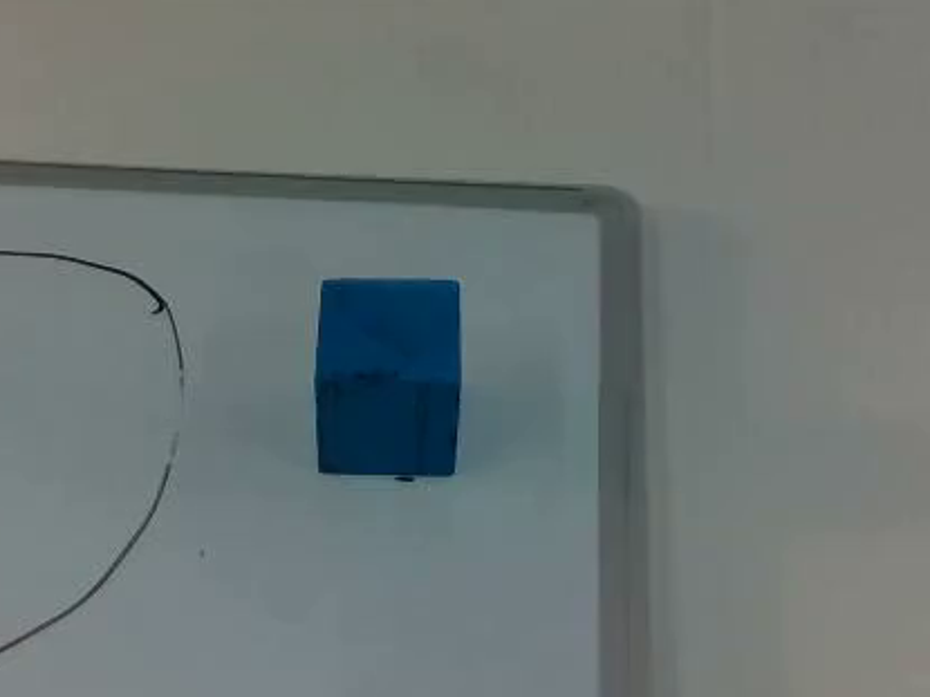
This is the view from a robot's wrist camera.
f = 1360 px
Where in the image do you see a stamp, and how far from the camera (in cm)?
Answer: no stamp visible
Where along the depth axis is the blue cube, counting from the camera?
Answer: 45.4 cm
